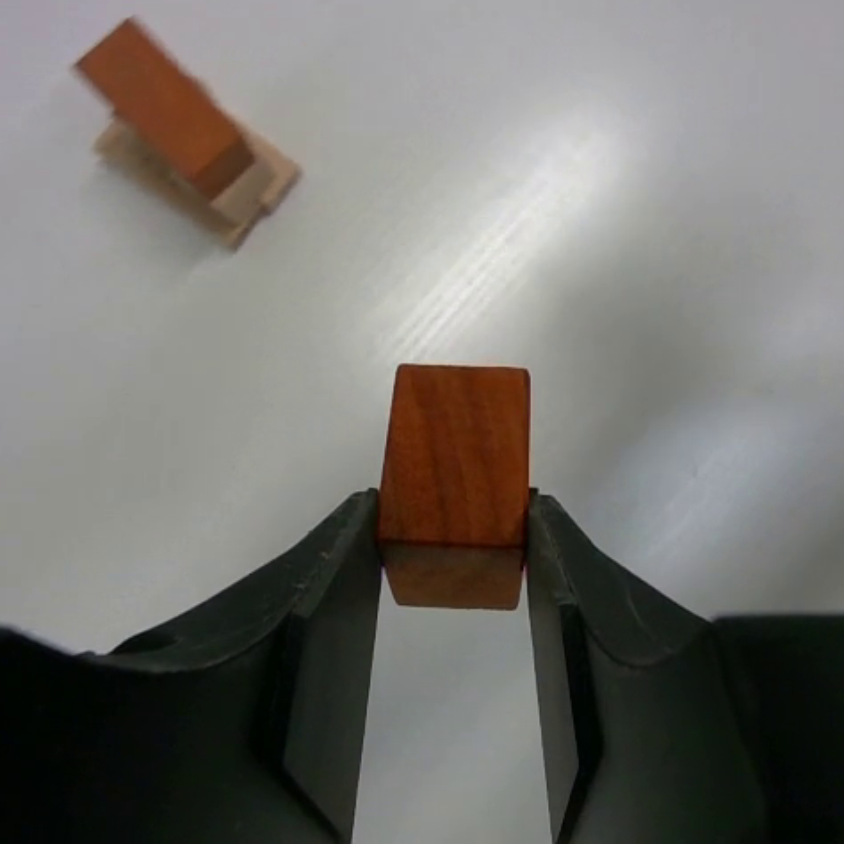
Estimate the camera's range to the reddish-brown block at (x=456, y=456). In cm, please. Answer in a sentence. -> In this image, the depth of the reddish-brown block at (x=456, y=456) is roughly 13.6 cm.
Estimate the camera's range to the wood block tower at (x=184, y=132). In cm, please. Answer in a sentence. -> In this image, the depth of the wood block tower at (x=184, y=132) is roughly 26.1 cm.
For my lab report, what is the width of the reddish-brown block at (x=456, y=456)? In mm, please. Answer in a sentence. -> A gripper closing on the reddish-brown block at (x=456, y=456) needs an opening of about 28 mm.
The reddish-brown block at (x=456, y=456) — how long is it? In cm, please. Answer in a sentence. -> At its longest, the reddish-brown block at (x=456, y=456) measures roughly 5.4 cm.
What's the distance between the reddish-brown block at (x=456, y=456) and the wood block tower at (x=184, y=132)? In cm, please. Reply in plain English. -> Straight-line distance, the reddish-brown block at (x=456, y=456) to the wood block tower at (x=184, y=132): 20.1 cm.
